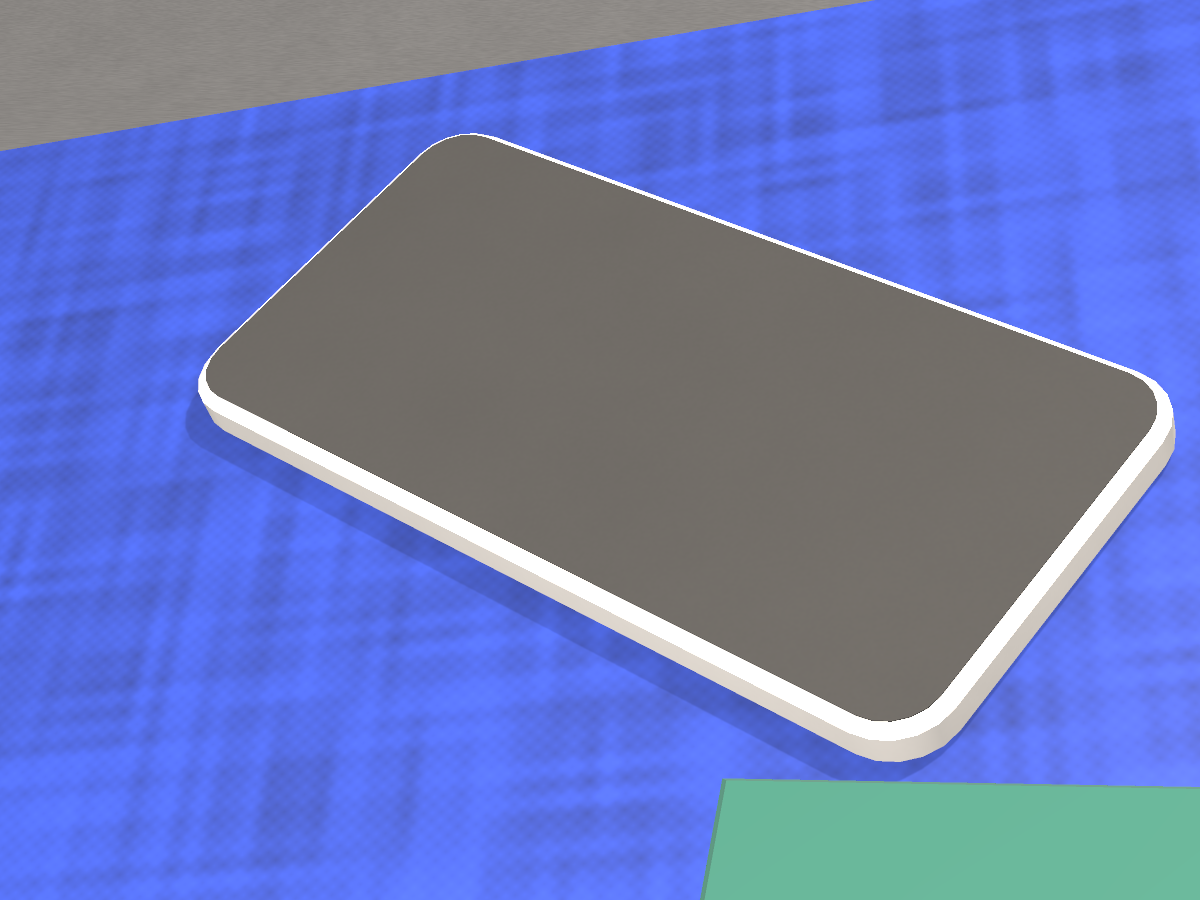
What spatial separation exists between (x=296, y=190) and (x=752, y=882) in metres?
0.195

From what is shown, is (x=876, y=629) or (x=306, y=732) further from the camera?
(x=306, y=732)

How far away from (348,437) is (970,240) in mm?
106

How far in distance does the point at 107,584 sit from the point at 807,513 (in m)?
0.117

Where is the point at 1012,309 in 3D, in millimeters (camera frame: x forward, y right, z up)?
(372, 65, 22)

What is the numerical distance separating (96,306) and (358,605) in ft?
0.325

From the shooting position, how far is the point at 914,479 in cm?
34.3

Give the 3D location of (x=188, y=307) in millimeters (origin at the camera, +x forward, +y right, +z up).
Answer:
(424, -74, 26)

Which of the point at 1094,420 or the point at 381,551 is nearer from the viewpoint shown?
the point at 1094,420

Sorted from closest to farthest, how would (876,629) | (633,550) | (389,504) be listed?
(876,629) → (633,550) → (389,504)

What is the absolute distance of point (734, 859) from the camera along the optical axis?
0.960 feet

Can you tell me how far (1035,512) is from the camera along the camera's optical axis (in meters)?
0.333

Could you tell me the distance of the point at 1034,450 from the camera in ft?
1.118

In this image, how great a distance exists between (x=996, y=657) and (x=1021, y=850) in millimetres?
43

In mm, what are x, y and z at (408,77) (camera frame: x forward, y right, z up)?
(1939, -157, 305)

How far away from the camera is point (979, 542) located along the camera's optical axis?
332 mm

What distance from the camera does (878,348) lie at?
0.362 metres

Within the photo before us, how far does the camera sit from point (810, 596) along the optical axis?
1.094ft

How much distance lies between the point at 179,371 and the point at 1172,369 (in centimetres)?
17.0

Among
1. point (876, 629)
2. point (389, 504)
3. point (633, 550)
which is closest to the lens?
point (876, 629)

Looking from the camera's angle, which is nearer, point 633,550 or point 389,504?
point 633,550

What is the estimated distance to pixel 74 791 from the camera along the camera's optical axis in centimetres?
35.5

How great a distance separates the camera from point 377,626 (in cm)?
36.2
